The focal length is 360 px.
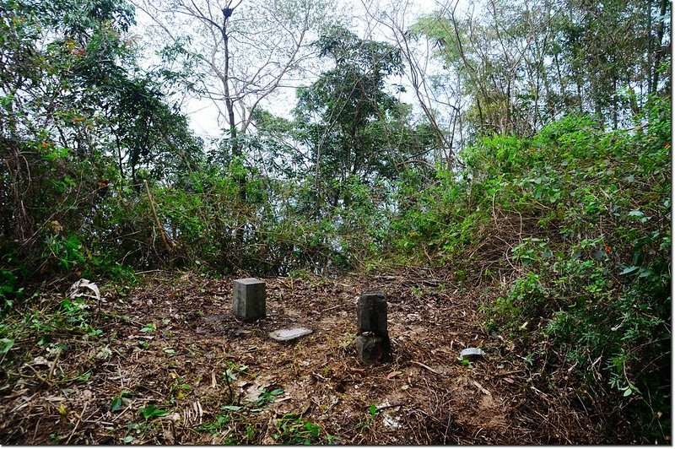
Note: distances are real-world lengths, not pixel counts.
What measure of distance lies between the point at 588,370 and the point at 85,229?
4198 millimetres

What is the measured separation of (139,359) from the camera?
2.12 meters

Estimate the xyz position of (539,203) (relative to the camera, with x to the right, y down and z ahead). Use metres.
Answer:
(1.91, -0.20, 3.37)

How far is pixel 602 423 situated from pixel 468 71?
6.82 meters

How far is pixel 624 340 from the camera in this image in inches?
74.0

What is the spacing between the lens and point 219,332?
269 cm

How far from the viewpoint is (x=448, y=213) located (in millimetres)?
4680

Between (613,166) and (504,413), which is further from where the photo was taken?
(613,166)

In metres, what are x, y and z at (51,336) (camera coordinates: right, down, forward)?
(-1.72, 0.67, 2.14)

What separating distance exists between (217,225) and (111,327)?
7.42ft

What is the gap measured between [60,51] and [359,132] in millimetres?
5587

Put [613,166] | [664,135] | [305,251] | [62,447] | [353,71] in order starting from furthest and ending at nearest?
1. [353,71]
2. [305,251]
3. [613,166]
4. [664,135]
5. [62,447]

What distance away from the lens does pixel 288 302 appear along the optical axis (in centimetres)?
348

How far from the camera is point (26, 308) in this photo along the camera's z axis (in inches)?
95.6

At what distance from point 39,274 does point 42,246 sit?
230 millimetres

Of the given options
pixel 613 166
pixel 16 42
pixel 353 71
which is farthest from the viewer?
pixel 353 71

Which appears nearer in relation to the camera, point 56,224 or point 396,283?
point 56,224

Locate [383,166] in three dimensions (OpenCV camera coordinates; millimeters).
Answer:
(1075, -1351, 8320)

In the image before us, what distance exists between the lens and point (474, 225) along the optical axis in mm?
3980

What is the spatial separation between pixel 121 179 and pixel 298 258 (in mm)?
2327

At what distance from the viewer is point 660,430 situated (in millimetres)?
1708

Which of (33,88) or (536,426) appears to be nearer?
(536,426)

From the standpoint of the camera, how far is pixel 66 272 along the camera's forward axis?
2.96 metres
